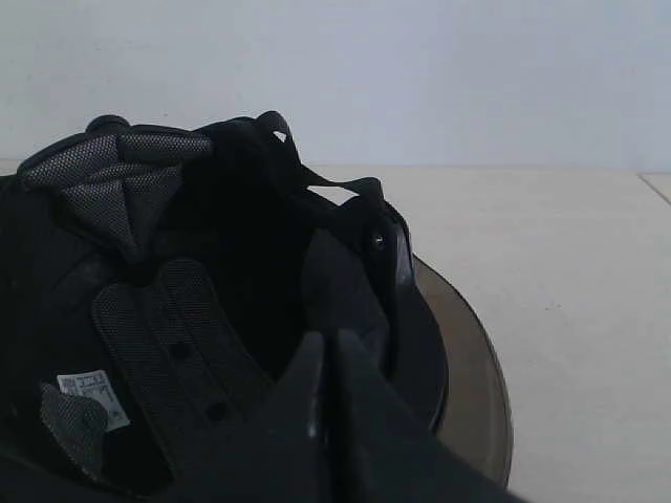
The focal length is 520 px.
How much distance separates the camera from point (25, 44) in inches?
24.37

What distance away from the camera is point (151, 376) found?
0.32 metres

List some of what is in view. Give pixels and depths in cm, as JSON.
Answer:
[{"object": "loose strap", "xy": [285, 159], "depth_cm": 32.2}]

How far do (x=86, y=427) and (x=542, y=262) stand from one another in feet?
1.32

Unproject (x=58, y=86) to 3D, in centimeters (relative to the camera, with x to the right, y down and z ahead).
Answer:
(-34.3, -17.9, 64.8)

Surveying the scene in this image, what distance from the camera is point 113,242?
0.34 meters

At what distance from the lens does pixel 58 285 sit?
1.029 feet

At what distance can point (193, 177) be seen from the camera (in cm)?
33.6

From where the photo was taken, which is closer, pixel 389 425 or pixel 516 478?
pixel 389 425

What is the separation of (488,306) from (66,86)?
0.56 metres

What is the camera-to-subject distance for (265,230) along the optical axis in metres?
0.34

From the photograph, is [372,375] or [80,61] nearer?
[372,375]

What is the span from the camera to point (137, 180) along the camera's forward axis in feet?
1.05

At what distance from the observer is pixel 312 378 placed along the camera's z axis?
0.09 m

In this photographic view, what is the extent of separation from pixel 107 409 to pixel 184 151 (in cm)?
15.9

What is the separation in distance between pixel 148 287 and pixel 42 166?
0.359ft

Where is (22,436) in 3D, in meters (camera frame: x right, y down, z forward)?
(-0.128, 0.085, 0.215)

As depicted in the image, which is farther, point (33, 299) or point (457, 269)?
point (457, 269)
